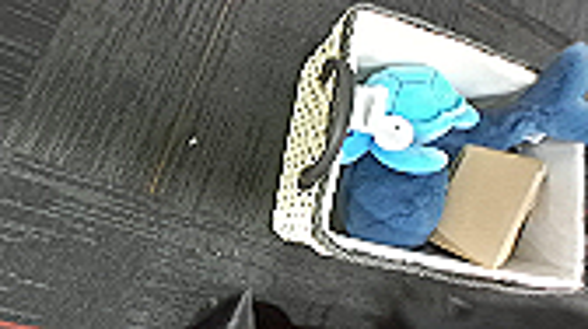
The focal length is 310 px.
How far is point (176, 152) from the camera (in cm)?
45.2
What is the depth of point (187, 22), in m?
0.476
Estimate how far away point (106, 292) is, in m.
0.409
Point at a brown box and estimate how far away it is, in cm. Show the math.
Pixel: (484, 204)
Edge pixels: (467, 256), (506, 151)
Apparent size = sqrt((506 - 467)**2 + (256 - 151)**2) = 112 px
Real size ~ 13.5 cm
Depth = focal length * real size / apparent size = 310 * 13.5 / 112 = 37.4 cm
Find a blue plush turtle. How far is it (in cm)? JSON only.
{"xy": [404, 113], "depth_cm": 39.9}
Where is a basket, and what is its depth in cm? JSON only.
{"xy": [302, 141], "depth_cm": 43.0}
